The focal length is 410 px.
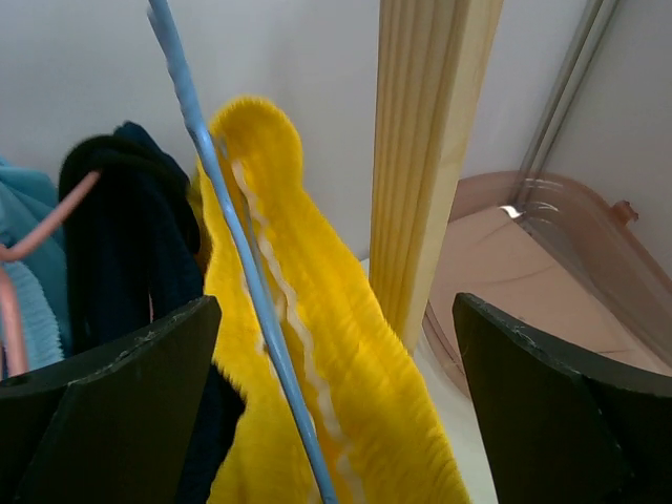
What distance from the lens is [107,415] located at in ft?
0.259

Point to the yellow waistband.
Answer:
(316, 348)

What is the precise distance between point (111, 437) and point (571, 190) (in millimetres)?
744

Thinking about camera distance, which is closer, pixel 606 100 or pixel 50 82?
pixel 50 82

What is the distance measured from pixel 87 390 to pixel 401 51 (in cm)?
15.7

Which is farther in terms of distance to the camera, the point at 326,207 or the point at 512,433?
the point at 326,207

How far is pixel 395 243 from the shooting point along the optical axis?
0.243 meters

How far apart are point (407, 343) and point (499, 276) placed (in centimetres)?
42.8

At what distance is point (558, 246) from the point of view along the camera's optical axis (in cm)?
70.5

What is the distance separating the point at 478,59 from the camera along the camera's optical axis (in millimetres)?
140

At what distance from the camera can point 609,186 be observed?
63.2cm

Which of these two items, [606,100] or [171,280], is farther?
[606,100]

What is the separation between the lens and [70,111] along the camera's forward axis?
0.341m

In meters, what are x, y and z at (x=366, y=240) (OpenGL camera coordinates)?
(0.053, 0.023, -0.694)

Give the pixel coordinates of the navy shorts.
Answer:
(138, 242)

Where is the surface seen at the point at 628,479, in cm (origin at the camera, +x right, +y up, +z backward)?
(4.6, -3.5, -6.3)

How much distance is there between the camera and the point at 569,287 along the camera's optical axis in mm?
663

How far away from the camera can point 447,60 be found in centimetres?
14.0

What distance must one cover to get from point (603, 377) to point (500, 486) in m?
0.052
